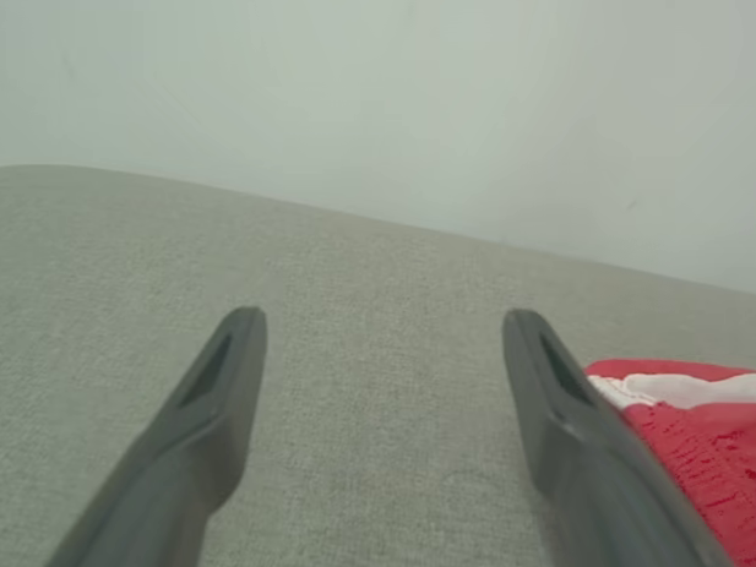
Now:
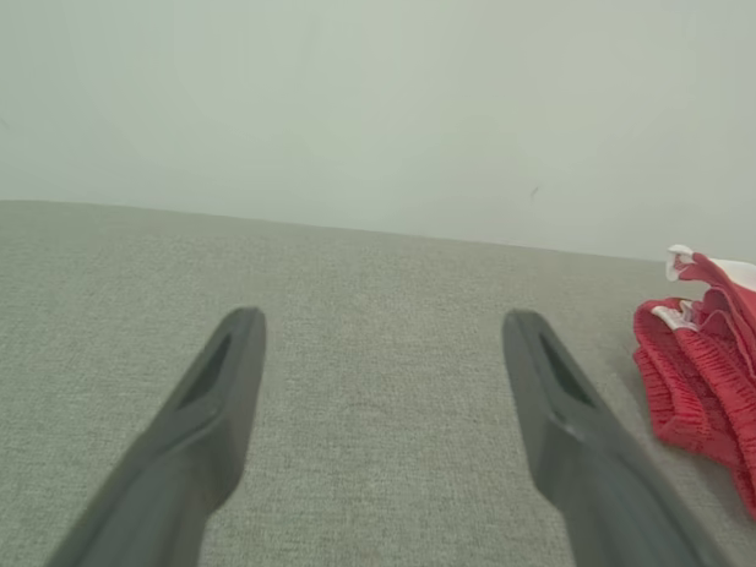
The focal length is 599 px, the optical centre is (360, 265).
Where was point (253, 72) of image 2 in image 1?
[342, 45]
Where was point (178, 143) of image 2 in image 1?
[254, 116]
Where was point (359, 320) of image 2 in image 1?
[458, 353]
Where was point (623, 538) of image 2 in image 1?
on the gripper
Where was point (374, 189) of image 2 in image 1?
[460, 183]
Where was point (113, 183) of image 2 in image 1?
[182, 153]
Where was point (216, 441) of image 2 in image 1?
on the gripper
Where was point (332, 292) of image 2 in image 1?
[426, 313]
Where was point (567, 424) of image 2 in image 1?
on the gripper
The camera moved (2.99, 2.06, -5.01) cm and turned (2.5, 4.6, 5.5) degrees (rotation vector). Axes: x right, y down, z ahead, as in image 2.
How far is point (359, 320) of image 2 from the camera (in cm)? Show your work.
Match in image 1: (458, 353)
Lens distortion: small
Without the rotation = (458, 353) rotated by (-2.5, -4.6, -5.5) degrees = (419, 371)
Disparity in x = 419 - 359 = 60 px
Pixels from centre = 419 - 360 = 59 px
Depth = (focal length * move right - pixels from centre * move ahead) / disparity = (599 * 2.99 - 59 * (-5.01)) / 60 = (1791.01 - (-295.59)) / 60 = 2086.6 / 60 = 34.8 cm
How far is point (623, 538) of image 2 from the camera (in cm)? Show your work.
Match in image 1: it moves with the camera, so can't triangulate
Depth: about 6.6 cm
